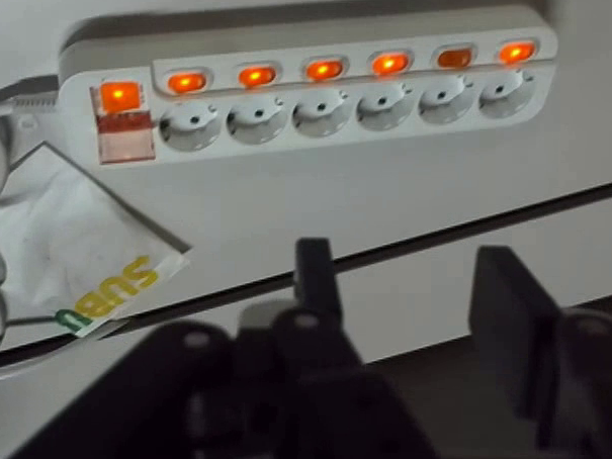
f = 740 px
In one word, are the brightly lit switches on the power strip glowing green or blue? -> Orange
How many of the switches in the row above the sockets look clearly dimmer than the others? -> Just one
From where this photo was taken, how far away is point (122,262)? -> ~22.0 inches.
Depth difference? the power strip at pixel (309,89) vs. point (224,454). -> ~13.2 inches.
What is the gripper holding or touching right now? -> The gripper isn't holding anything.
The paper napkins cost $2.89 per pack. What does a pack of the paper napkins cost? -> A pack of the paper napkins costs $2.89.
